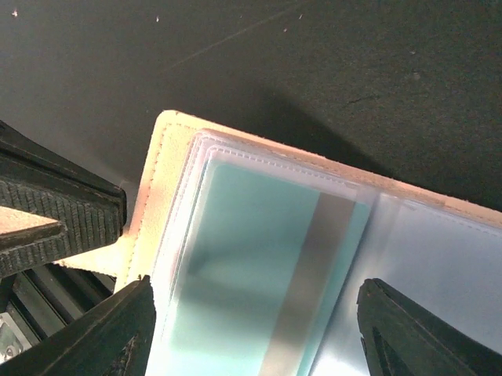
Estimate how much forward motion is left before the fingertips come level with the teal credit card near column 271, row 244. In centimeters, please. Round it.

1 centimeter.

